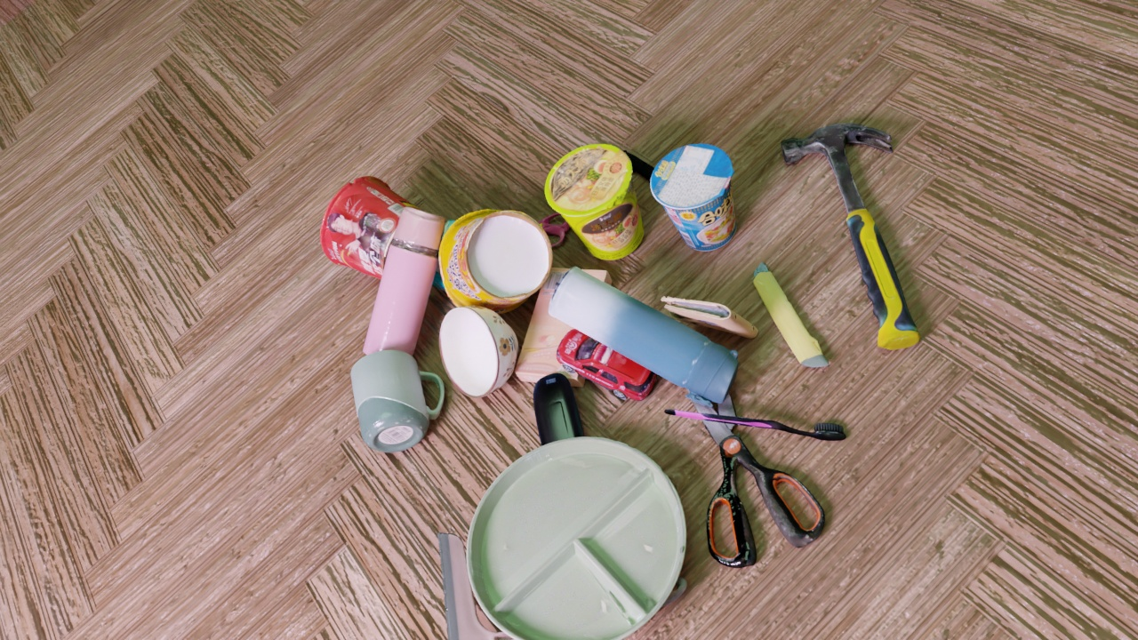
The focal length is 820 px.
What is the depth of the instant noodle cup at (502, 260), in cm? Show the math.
Edges: (438, 259), (552, 259)
Physical size parallel to the image plane: about 14.2 cm
Apparent size = 552 - 438 = 114 px
Depth = focal length * physical size / apparent size = 820 * 14.2 / 114 = 102.1 cm
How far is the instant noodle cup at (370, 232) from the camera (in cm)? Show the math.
Edges: (380, 179), (342, 265)
Physical size parallel to the image plane: about 13.2 cm
Apparent size = sqrt((380 - 342)^2 + (265 - 179)^2) = 94 px
Depth = focal length * physical size / apparent size = 820 * 13.2 / 94 = 115.1 cm
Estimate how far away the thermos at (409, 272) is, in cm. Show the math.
Edges: (424, 211), (389, 349)
Physical size parallel to the image plane: about 18.7 cm
Apparent size = sqrt((424 - 389)^2 + (349 - 211)^2) = 142 px
Depth = focal length * physical size / apparent size = 820 * 18.7 / 142 = 108.0 cm
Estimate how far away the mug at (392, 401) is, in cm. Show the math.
Edges: (393, 349), (393, 452)
Physical size parallel to the image plane: about 12.9 cm
Apparent size = 452 - 349 = 103 px
Depth = focal length * physical size / apparent size = 820 * 12.9 / 103 = 102.7 cm
